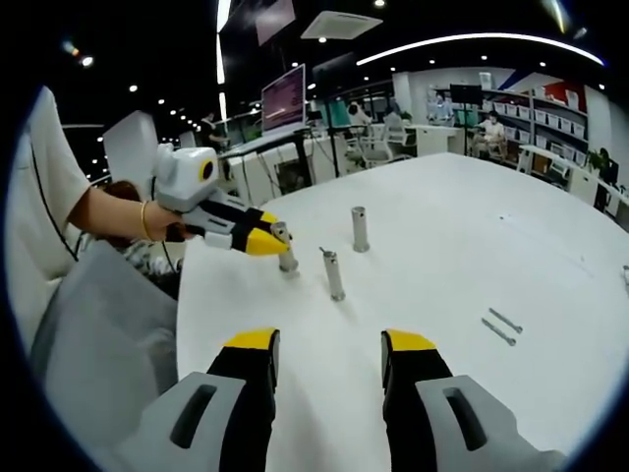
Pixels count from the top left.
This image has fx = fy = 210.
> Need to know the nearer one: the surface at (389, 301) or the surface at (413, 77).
surface at (389, 301)
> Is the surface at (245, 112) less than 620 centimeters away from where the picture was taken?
Yes.
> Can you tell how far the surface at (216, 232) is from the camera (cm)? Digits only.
20.6
